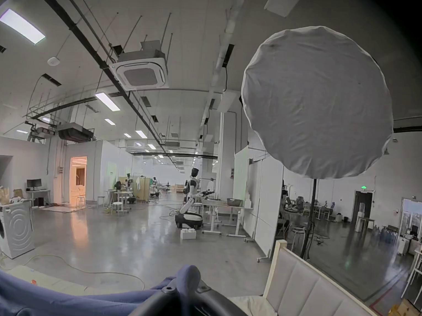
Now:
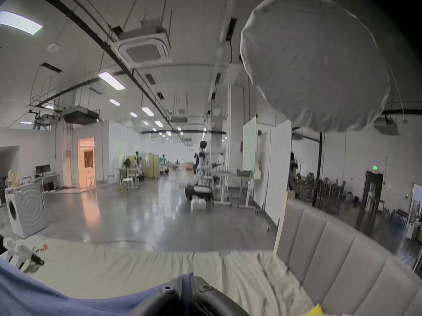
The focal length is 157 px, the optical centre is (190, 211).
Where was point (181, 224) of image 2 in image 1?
[170, 254]
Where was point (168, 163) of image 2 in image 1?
[159, 186]
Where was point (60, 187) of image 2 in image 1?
[50, 203]
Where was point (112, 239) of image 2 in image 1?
[99, 270]
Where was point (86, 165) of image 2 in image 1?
[77, 183]
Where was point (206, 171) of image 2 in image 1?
[197, 199]
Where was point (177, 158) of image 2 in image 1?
[168, 180]
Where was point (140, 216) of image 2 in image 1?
[129, 244]
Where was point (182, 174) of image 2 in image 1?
[172, 197]
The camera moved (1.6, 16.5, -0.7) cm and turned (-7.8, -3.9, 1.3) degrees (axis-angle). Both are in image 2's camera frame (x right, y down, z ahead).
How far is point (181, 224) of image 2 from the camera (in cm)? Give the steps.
In image 1: (170, 254)
Lens distortion: small
Without the rotation = (170, 254) rotated by (7.8, 3.9, -1.3) degrees = (182, 232)
Shift in y = 232 - 224 = 8 px, too small to triangulate
Estimated depth ≈ 259.5 cm
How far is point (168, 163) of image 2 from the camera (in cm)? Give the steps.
In image 1: (159, 186)
Lens distortion: small
Without the rotation = (159, 186) rotated by (7.8, 3.9, -1.3) degrees = (168, 164)
Shift in y = 164 - 163 = 1 px, too small to triangulate
Estimated depth ≈ 656.6 cm
